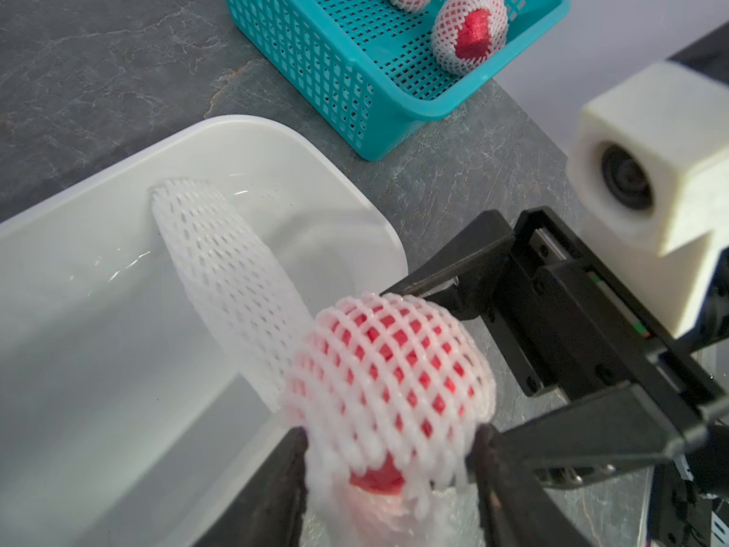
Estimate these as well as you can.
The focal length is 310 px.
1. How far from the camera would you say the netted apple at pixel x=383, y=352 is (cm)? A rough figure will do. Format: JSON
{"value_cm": 9}
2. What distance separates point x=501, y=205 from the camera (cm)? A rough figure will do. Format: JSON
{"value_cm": 35}
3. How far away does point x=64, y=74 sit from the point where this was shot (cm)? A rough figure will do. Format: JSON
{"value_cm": 24}
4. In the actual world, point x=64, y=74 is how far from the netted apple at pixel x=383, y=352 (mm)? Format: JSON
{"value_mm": 321}
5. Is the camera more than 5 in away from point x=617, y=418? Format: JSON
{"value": false}
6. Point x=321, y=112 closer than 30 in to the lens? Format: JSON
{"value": true}
